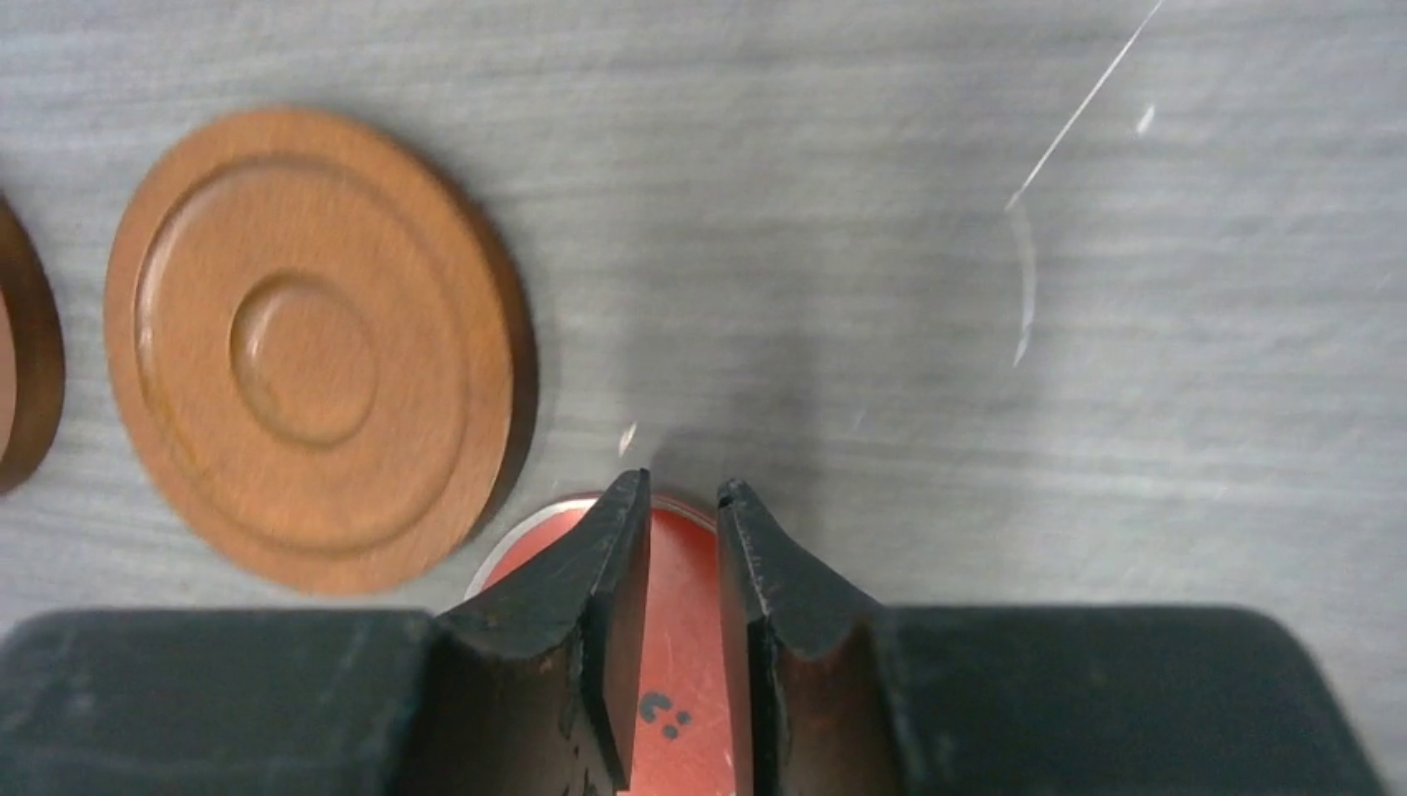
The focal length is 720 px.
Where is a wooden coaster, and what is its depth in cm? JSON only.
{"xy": [319, 335], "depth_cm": 16.1}
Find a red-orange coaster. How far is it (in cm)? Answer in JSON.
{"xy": [681, 712], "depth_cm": 16.3}
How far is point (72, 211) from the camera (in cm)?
18.1
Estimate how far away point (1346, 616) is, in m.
0.125
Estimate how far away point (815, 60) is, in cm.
13.0
